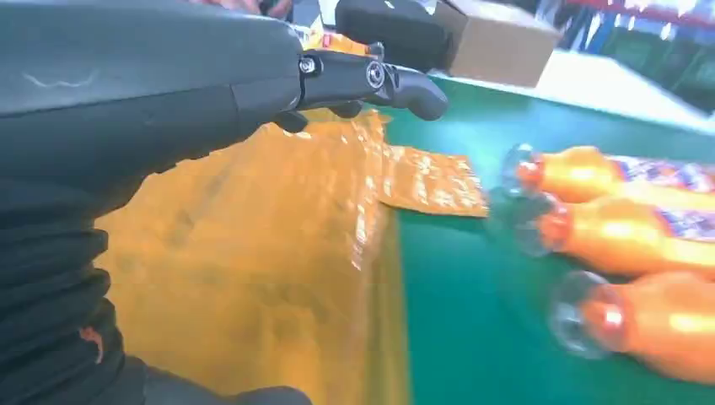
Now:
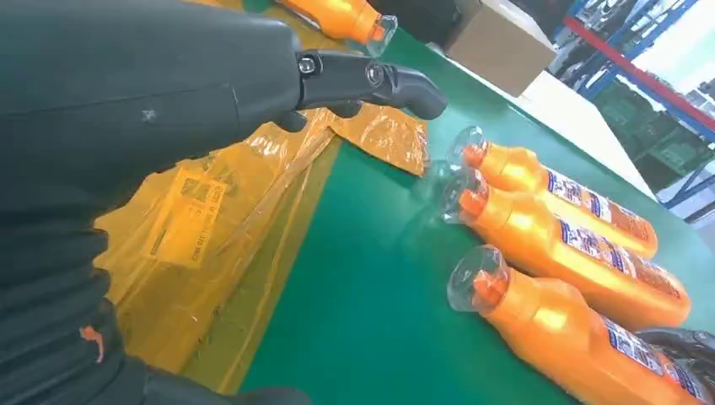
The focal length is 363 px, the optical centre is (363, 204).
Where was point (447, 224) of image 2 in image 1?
[533, 258]
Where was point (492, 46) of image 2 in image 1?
[492, 51]
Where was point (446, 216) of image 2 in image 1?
[531, 250]
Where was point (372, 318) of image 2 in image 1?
[511, 398]
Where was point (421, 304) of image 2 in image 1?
[551, 360]
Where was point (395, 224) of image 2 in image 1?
[485, 278]
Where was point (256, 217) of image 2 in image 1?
[355, 329]
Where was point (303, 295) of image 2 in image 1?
[434, 400]
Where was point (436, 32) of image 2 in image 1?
[433, 59]
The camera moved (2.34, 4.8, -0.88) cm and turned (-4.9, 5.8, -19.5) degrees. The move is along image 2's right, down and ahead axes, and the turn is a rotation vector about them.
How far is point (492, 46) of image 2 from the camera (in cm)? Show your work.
Same point in image 1: (492, 51)
Lens distortion: small
With the camera's turn undone = (492, 51) rotated by (4.9, -5.8, 19.5) degrees = (504, 67)
Parallax in y = 67 - 46 = 21 px
Pixels from centre = 67 - 204 = -137 px
Depth = (focal length * move down - pixels from centre * move ahead) / parallax = (363 * 4.8 - (-137) * (-0.88)) / 21 = (1742.4 - 120.56) / 21 = 1621.84 / 21 = 77.2 cm
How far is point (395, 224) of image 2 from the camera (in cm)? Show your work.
Same point in image 1: (485, 278)
Lens distortion: small
With the camera's turn undone = (485, 278) rotated by (4.9, -5.8, 19.5) degrees = (419, 274)
Parallax in y = 274 - 224 = 50 px
Pixels from centre = 274 - 204 = 70 px
Depth = (focal length * move down - pixels from centre * move ahead) / parallax = (363 * 4.8 - 70 * (-0.88)) / 50 = (1742.4 - (-61.6)) / 50 = 1804 / 50 = 36.1 cm
